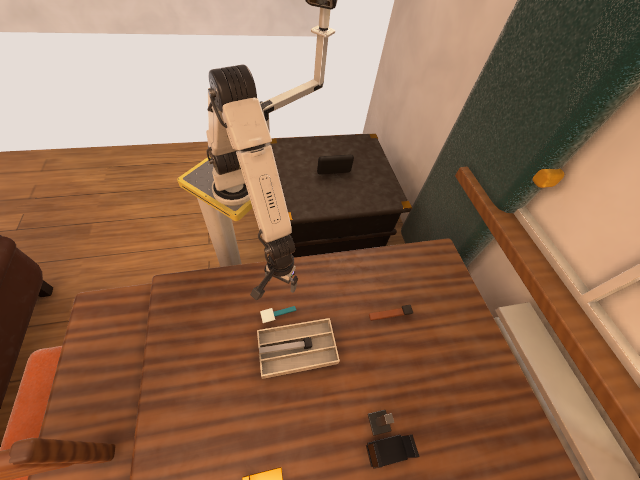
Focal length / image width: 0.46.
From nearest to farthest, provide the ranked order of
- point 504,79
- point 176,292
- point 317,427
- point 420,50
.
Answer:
point 317,427
point 176,292
point 504,79
point 420,50

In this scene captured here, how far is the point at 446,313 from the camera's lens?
3.651 ft

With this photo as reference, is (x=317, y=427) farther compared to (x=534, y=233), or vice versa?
(x=534, y=233)

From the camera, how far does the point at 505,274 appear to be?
55.23 inches

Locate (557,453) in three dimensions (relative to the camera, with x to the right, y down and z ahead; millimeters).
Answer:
(689, 620, 889)

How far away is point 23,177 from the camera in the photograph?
7.420 feet

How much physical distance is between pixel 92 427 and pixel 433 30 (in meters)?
2.287

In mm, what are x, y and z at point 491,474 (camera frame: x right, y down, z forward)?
(473, 647, 845)

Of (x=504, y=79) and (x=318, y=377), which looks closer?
(x=318, y=377)

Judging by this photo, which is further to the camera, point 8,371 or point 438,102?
point 438,102

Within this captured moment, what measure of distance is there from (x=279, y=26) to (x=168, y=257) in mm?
3469

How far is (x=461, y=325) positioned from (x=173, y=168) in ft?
7.659

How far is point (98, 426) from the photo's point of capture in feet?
2.842

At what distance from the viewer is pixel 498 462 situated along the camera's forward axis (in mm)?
863

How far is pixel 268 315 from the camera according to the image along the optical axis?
103.5 centimetres

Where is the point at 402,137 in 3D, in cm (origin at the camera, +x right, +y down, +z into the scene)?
(59.0, -73.4, 219.3)

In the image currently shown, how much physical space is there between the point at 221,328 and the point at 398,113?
75.61 inches

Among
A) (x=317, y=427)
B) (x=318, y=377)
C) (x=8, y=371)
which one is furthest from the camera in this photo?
(x=8, y=371)

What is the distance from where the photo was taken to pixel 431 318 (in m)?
1.096

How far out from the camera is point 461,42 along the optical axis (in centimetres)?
150.9

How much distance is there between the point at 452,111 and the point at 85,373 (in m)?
1.926

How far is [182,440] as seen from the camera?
32.48 inches

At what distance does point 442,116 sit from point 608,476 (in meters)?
1.630
